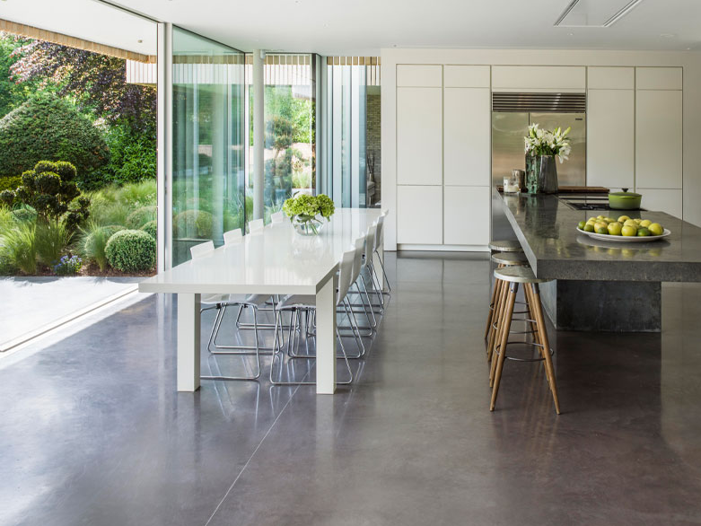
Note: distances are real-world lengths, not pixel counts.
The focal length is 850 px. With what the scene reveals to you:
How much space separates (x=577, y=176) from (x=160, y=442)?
27.7 ft

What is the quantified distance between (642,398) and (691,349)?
137cm

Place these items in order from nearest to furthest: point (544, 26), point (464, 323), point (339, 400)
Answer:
point (339, 400)
point (464, 323)
point (544, 26)

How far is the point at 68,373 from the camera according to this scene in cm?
545

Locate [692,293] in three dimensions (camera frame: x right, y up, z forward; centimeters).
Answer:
(332, -30, 825)

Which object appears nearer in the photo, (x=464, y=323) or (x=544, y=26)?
(x=464, y=323)

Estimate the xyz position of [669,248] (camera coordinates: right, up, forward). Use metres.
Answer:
(1.61, 0.07, 4.28)

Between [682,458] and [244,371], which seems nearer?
[682,458]

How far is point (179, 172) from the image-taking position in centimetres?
873

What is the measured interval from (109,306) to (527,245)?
4.62 meters

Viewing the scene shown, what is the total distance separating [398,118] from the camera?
448 inches

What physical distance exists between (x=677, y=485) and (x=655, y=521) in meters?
0.43

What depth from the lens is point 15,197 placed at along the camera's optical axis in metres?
9.84

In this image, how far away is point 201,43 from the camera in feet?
30.9

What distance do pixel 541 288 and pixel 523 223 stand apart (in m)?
1.86

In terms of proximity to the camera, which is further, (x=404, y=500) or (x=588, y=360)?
(x=588, y=360)

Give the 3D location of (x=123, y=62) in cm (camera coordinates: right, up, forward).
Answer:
(-314, 277, 1177)

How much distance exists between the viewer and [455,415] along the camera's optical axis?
450cm

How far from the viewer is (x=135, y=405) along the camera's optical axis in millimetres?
4710

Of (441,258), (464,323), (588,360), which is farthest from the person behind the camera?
(441,258)

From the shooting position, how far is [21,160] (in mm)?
10409

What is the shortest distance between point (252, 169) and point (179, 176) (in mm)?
2879

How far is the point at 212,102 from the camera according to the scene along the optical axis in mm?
9649
